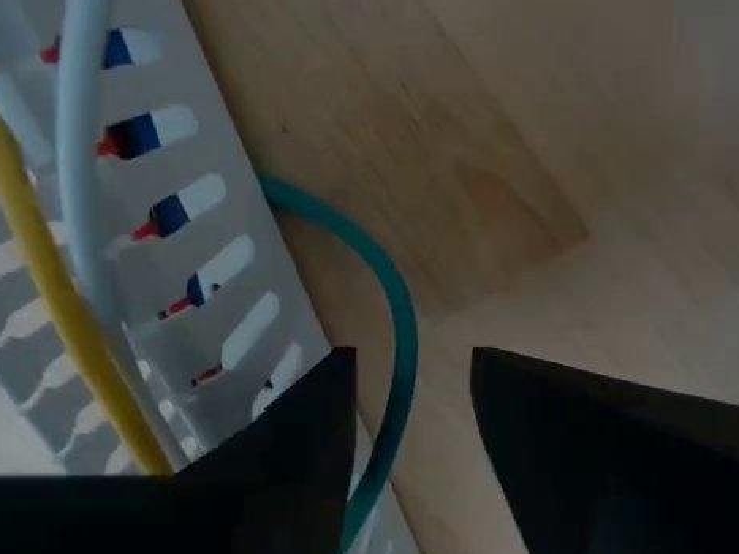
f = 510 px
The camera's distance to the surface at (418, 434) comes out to 14.6 cm.
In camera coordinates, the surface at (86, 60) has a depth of 8.1 cm.
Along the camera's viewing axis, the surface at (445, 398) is 13.7 cm out.
